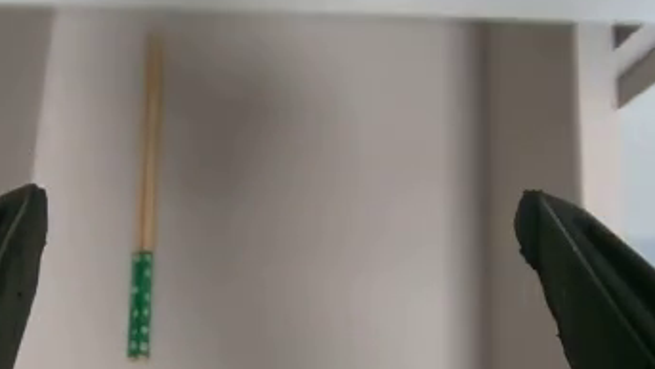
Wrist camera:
Q1. How much further away from here is the spot at (205,335) than the spot at (464,2)? Answer in a sentence.
A1. That's about 0.160 m.

Q2. Where along the depth axis is the spot at (489,278), counting from the camera? Answer in a sentence.
A2. The camera is 0.415 m from the spot at (489,278).

Q3. What is the Euclidean distance between the spot at (489,278) and the spot at (170,65)? Tell me briefly.
A3. Roughly 0.255 m in a straight line.

Q4. Need depth of the spot at (451,306) from the camera. Answer in a sentence.
A4. It's about 0.410 m away.

Q5. Estimate depth: the spot at (478,140). Answer in a sentence.
A5. I'd say 0.435 m.

Q6. Please tell me the depth of the spot at (195,287) as seen from the camera. Answer in a sentence.
A6. It's about 0.400 m away.

